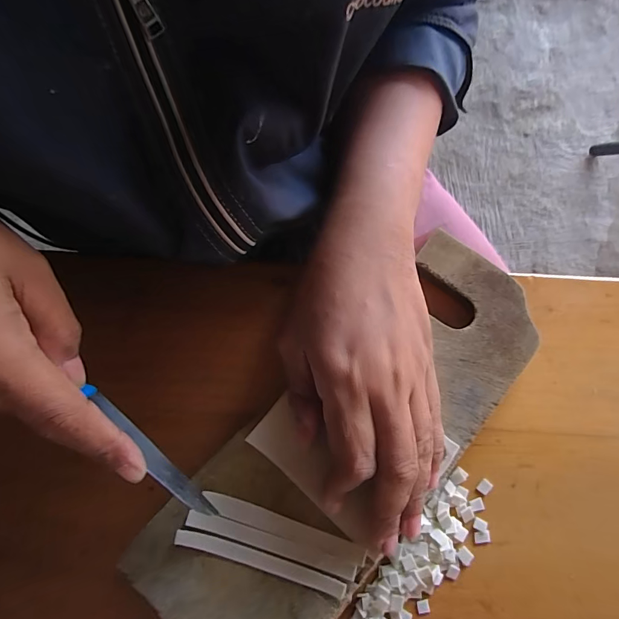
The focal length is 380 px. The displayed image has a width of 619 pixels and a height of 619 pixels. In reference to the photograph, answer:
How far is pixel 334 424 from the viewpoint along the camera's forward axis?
0.575 ft

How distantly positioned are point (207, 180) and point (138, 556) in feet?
0.635

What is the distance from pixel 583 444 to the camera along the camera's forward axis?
0.719 ft

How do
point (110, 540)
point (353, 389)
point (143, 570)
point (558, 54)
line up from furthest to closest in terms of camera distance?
point (558, 54) > point (110, 540) > point (143, 570) > point (353, 389)

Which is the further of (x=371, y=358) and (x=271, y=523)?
(x=271, y=523)

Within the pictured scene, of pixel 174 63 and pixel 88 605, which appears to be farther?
pixel 88 605

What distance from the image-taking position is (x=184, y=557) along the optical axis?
0.644ft

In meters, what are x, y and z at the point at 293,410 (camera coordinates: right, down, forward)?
(-0.009, 0.056, 0.209)

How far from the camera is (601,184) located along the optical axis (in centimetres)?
105.5

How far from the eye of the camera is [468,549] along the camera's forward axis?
0.203 meters

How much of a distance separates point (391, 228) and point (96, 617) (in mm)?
267

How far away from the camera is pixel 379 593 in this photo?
0.644 ft

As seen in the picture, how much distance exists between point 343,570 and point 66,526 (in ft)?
0.527

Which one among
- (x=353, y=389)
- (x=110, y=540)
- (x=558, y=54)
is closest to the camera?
(x=353, y=389)

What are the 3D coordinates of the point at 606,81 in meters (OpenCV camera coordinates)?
(0.873, -0.668, 1.126)

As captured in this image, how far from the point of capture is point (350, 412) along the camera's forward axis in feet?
0.558

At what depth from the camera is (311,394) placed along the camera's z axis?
19.7cm

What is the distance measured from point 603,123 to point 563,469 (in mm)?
1291

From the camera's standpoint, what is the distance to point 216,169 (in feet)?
0.554

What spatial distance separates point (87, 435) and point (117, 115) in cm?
13.5

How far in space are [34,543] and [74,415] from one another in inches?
5.02

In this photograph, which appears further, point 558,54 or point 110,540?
point 558,54

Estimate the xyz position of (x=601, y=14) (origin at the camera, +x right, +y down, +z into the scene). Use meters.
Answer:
(0.894, -0.899, 1.178)
